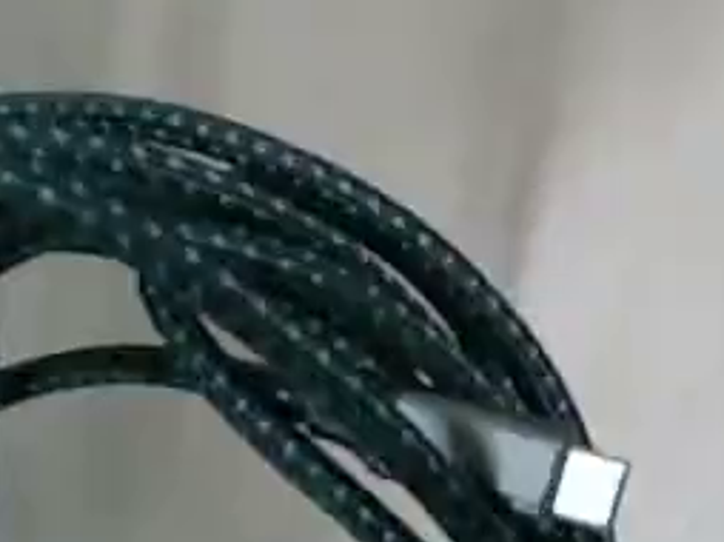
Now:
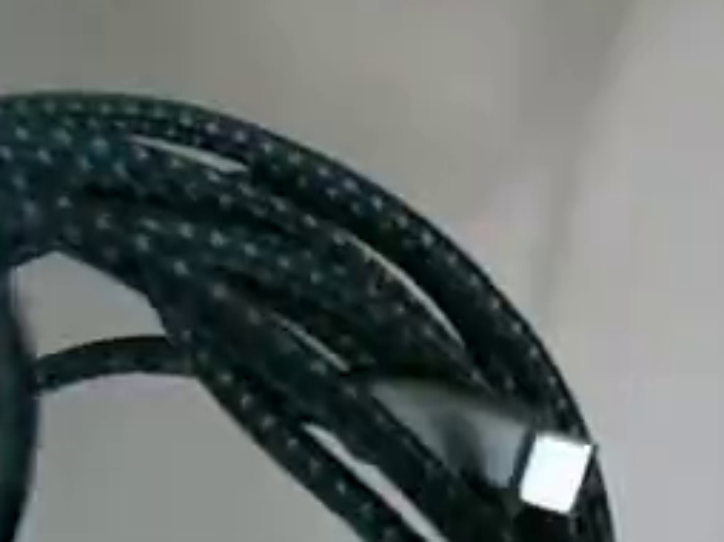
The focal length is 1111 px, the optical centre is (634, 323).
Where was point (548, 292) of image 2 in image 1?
hidden
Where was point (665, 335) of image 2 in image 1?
[680, 433]
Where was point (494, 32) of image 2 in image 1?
[471, 118]
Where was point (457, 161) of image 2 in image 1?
hidden
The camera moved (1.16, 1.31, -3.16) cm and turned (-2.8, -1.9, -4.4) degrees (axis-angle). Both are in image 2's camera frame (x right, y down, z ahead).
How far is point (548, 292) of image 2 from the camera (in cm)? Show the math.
Same point in image 1: hidden, so can't triangulate
Depth by eye ≈ 33.9 cm
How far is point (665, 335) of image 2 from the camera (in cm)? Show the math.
Same point in image 1: (680, 433)
Lens distortion: small
Without the rotation = (680, 433) rotated by (2.8, 1.9, 4.4) degrees = (710, 383)
Shift in y = 383 - 335 = 48 px
Pixels from centre = 383 - 323 = 60 px
Depth = (focal length · move down - pixels from centre · move ahead) / shift = (1111 · 1.31 - 60 · (-3.16)) / 48 = (1455.41 - (-189.6)) / 48 = 1645.01 / 48 = 34.3 cm
